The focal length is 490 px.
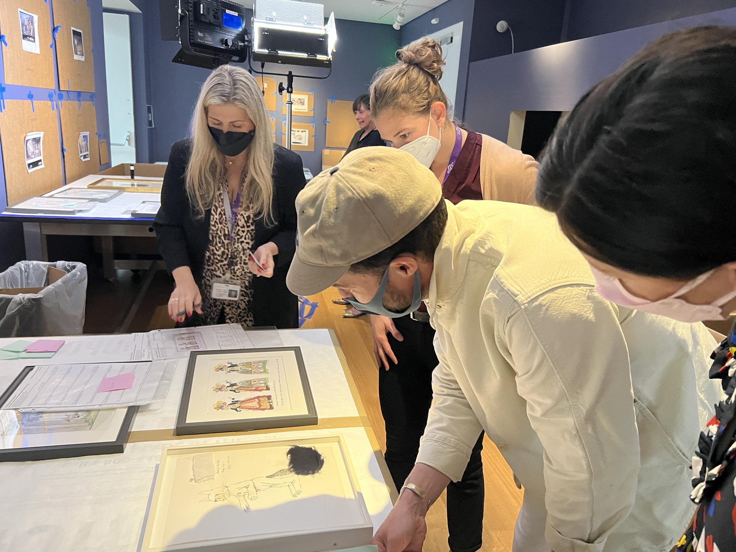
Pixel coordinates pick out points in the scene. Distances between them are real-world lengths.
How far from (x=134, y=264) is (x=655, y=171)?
3.94 metres

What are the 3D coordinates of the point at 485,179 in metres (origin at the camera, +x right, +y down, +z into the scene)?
(0.38, -0.31, 1.61)

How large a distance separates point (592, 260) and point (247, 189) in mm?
1375

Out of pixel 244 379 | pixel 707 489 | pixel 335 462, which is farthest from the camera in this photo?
pixel 244 379

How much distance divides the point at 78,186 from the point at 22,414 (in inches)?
97.9

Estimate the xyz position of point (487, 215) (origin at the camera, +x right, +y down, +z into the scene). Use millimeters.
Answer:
(219, -111, 911)

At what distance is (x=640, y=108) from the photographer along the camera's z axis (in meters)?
0.40

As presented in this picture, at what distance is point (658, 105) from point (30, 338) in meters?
1.65

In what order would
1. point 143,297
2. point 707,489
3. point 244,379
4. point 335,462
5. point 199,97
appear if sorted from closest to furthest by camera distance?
1. point 707,489
2. point 335,462
3. point 244,379
4. point 199,97
5. point 143,297

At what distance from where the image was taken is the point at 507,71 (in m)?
3.71

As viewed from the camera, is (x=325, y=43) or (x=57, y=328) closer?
(x=57, y=328)

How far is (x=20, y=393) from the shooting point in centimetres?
113

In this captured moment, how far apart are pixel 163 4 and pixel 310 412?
3.45 metres

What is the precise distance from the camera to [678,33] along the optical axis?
419 mm

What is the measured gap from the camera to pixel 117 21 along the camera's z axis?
5742 mm

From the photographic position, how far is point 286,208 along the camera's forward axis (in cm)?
173

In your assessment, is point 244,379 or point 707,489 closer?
point 707,489

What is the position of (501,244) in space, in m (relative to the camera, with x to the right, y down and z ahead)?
(0.22, -0.05, 0.82)

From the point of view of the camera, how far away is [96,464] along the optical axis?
0.96 meters

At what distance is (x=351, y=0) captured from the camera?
5.43 m

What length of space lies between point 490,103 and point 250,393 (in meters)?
3.53

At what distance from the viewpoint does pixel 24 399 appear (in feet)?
3.63

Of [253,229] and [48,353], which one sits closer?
[48,353]
